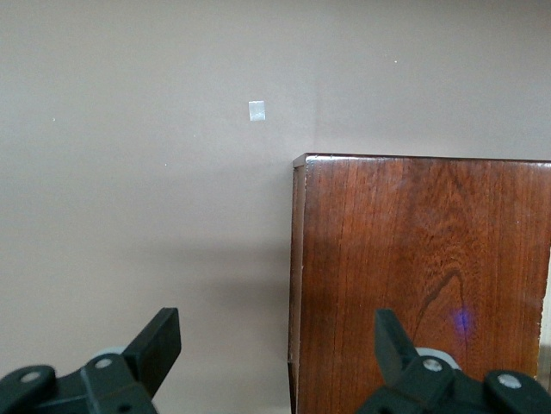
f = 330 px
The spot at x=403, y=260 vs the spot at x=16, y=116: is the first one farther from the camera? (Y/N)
N
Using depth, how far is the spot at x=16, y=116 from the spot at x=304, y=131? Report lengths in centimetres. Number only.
45.2
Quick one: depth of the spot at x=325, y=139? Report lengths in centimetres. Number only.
53.1
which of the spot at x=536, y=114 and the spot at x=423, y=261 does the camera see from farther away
spot at x=536, y=114
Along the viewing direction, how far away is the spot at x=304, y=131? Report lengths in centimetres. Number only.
52.9
